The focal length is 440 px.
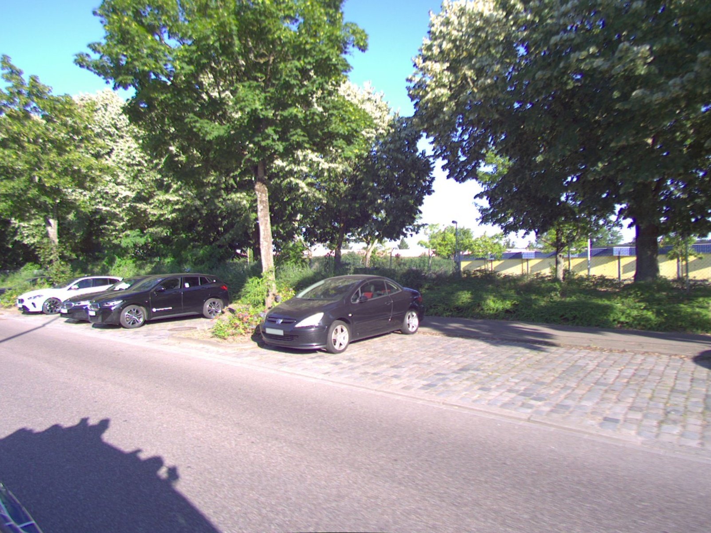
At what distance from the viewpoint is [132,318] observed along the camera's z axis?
12.8 metres

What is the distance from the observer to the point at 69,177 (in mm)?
20816

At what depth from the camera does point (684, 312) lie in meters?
9.99

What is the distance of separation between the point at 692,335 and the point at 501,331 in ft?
11.7

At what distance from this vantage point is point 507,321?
465 inches

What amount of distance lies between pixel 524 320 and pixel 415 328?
329 centimetres

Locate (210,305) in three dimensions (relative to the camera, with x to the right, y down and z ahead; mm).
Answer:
(-4944, 1293, 14968)

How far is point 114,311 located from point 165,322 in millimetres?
1907

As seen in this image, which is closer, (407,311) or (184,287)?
(407,311)

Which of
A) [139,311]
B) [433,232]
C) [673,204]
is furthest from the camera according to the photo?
[433,232]

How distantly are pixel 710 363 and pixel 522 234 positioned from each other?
22729 millimetres

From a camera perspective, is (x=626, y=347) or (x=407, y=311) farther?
(x=407, y=311)

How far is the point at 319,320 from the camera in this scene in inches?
322

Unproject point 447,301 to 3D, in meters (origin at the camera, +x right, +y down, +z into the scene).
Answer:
(2.74, 1.01, 13.29)

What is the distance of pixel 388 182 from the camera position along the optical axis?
20.3 m

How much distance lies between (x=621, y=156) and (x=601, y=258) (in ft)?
173

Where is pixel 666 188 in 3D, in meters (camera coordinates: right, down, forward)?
(8.14, -2.00, 11.88)

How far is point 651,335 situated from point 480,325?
136 inches

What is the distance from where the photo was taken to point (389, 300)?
9.73 m

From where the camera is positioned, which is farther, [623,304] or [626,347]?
[623,304]

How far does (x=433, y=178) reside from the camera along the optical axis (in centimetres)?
1975

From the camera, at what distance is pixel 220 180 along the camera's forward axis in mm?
20474

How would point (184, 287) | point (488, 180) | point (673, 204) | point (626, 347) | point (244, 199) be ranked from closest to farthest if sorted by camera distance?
point (626, 347)
point (673, 204)
point (184, 287)
point (244, 199)
point (488, 180)
